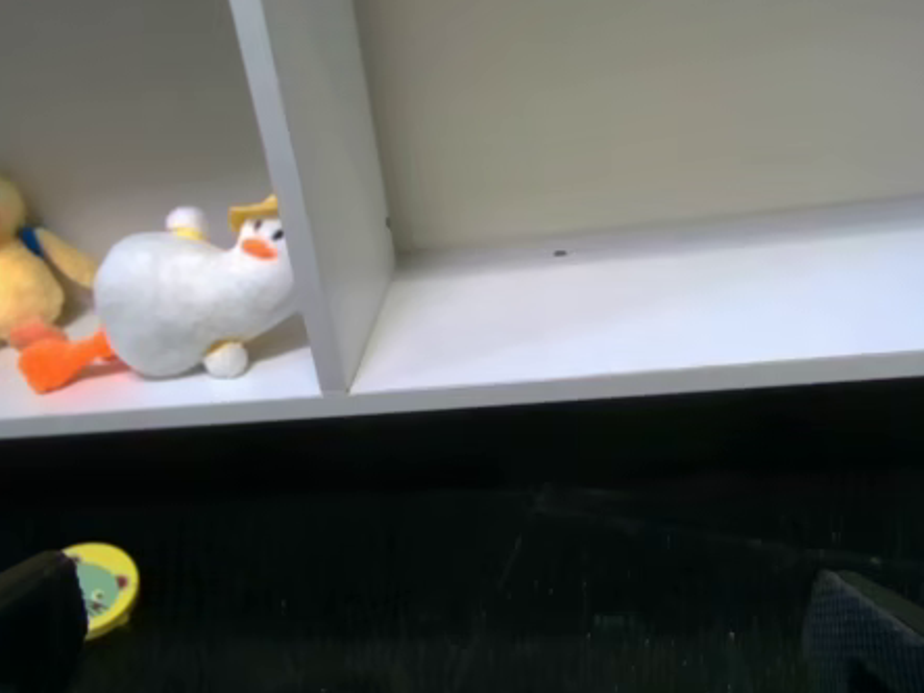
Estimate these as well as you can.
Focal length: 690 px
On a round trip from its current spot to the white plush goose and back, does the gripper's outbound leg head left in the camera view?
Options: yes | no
yes
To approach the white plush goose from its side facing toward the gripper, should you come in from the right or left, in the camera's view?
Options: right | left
right
